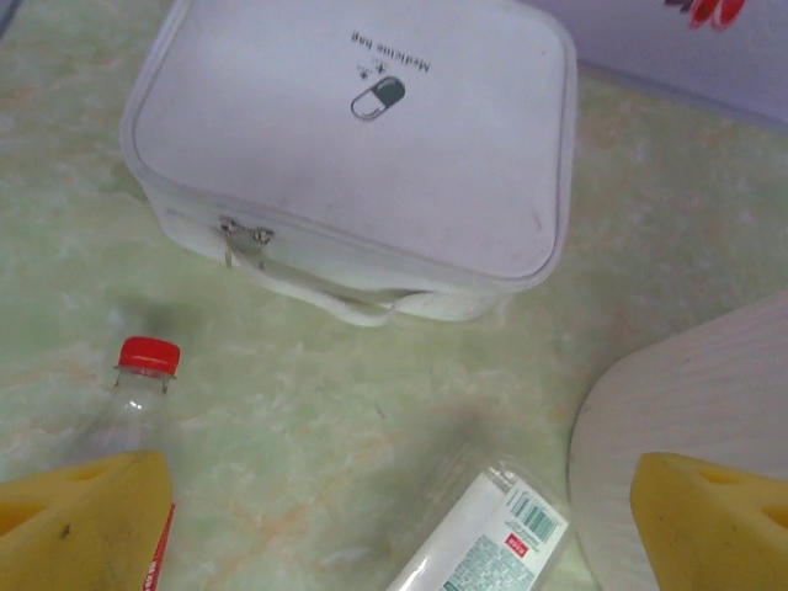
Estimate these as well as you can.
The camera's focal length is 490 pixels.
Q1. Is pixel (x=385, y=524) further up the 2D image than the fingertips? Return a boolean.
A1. False

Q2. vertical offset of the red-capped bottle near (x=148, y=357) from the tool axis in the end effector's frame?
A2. Down: 83 mm

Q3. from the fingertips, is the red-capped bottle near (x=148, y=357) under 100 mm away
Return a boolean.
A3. False

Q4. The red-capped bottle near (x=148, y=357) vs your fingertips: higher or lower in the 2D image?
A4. Higher

